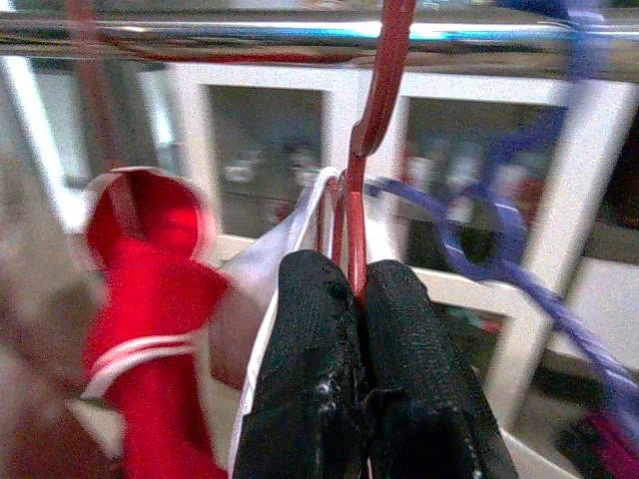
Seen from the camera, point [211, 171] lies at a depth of 32 inches.
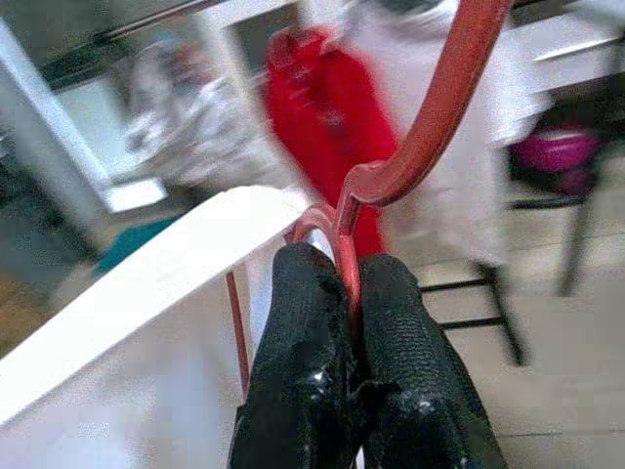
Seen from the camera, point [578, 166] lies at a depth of 31 inches.
